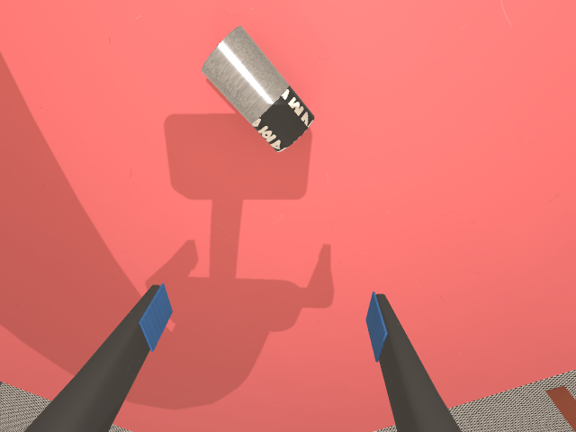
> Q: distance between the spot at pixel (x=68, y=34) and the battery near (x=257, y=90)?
approximately 9.8 centimeters
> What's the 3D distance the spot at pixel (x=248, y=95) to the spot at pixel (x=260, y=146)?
approximately 4.0 centimeters
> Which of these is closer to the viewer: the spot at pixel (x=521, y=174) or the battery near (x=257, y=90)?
the battery near (x=257, y=90)
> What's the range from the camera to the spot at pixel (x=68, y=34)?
approximately 12.9 centimeters
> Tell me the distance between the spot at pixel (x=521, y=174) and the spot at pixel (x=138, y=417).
approximately 47.1 centimeters
